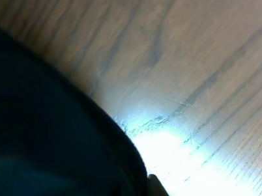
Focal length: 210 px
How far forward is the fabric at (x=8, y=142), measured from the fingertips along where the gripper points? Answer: 3 centimetres or so.
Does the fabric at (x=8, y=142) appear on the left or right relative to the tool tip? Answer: From what I can see, left.
